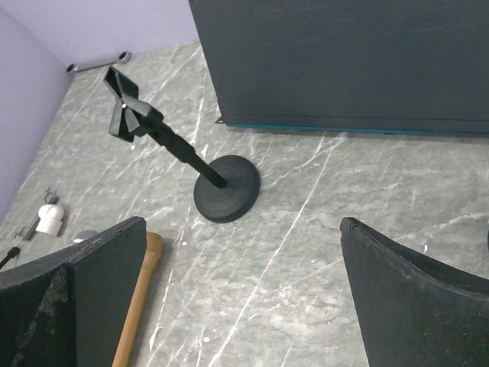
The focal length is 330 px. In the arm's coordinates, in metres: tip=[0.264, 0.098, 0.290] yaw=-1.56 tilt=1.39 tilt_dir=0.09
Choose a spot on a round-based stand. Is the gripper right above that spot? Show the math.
Round-based stand: at (225, 204)
Where the gripper would land: (353, 307)
Gap right in the picture ≈ -0.161 m
Gap up in the picture ≈ 0.151 m
Picture right, in the arm's axes = (cos(yaw), sin(yaw)) = (cos(-1.56), sin(-1.56)) = (0.011, -1.000)
Picture up, in the arm's axes = (-sin(yaw), cos(yaw)) = (1.000, 0.011)
Move = gap right × picture right + gap up × picture up = -0.161 × (0.011, -1.000) + 0.151 × (1.000, 0.011) = (0.149, 0.163) m
Goal = tip + move = (0.264, 0.098) + (0.149, 0.163) = (0.413, 0.261) m
Length of the move = √(0.149² + 0.163²) = 0.221 m
Lined up (within 0.02 m)? 0.221 ≥ 0.02, so no
